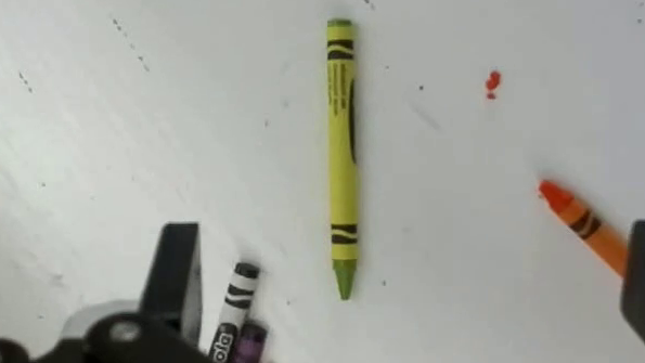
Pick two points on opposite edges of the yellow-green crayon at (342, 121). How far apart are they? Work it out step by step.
True size ≈ 9.0 cm
Edges: (341, 19), (345, 299)
Size in pixels = √((345 - 341)² + (299 - 19)²) = 280 px
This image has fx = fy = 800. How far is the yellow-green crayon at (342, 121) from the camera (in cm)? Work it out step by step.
Distance = focal length × true size / size in pixels = 800 × 9.0 / 280 = 25.7 cm
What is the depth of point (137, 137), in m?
0.270
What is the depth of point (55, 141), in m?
0.274
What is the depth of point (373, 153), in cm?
26.1
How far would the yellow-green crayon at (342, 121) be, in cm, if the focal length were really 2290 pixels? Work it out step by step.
Distance = focal length × true size / size in pixels = 2290 × 9.0 / 280 = 73.6 cm
